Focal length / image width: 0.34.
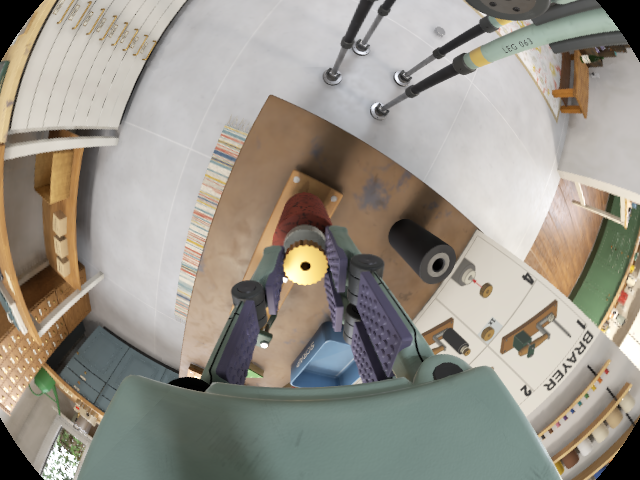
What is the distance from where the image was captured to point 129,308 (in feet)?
4.262

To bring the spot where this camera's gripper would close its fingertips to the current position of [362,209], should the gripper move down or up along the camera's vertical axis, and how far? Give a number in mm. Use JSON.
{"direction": "up", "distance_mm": 60}

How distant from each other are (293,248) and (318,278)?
2.5cm

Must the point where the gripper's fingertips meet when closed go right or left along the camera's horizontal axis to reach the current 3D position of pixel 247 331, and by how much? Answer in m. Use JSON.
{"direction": "left", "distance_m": 0.018}

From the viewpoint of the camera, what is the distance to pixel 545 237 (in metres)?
1.373

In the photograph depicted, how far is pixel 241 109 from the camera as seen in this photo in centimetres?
92.6

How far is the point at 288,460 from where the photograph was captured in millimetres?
20

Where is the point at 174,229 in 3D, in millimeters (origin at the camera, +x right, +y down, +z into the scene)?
(-865, -62, 1114)

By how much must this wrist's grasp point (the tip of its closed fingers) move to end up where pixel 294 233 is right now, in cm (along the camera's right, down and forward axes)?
(-0.9, -2.3, 2.3)

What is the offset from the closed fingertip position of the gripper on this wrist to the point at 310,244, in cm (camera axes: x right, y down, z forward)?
(0.3, -1.6, 0.4)

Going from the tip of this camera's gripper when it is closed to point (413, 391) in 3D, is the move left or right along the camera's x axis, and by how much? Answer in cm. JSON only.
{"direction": "right", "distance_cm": 2.6}

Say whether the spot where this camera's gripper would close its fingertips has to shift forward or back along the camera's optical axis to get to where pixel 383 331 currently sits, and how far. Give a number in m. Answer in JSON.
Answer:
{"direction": "back", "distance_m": 0.068}

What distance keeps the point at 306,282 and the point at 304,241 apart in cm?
2.6

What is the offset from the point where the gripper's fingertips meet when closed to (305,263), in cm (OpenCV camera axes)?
(-0.1, -0.3, 1.7)

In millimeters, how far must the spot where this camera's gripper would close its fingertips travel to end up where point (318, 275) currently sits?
12

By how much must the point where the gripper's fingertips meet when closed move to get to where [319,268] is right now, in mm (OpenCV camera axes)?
(8, -1, 7)

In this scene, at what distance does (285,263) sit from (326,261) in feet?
0.082

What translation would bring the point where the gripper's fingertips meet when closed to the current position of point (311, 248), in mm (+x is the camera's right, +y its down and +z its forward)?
(4, -13, 2)

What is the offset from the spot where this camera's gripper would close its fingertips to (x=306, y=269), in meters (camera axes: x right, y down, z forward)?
(0.000, 0.000, 0.009)

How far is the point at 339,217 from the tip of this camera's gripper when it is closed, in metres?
0.177
